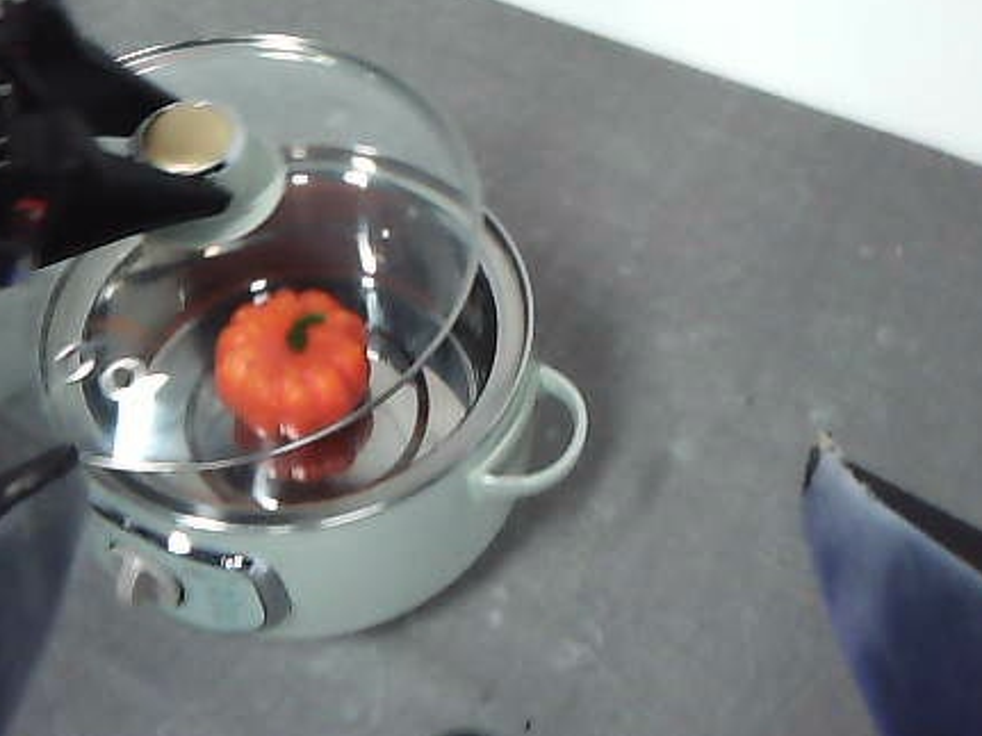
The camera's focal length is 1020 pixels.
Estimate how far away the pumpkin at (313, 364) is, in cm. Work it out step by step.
True size: about 7.9 cm
Opposite edges: (215, 364), (370, 364)
Apparent size = 370 - 215 = 155 px
Distance = focal length * true size / apparent size = 1020 * 7.9 / 155 = 52.0 cm
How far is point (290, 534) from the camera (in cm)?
42.5
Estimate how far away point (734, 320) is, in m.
0.670
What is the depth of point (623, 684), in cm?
51.9
